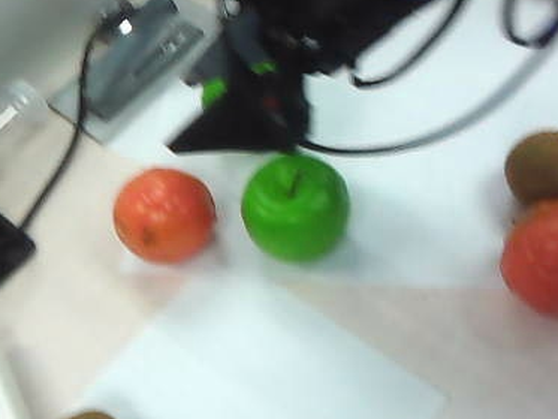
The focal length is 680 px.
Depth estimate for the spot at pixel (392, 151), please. 577 millimeters
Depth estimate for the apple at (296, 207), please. 479 millimeters
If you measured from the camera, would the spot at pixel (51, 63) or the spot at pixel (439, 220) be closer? the spot at pixel (439, 220)
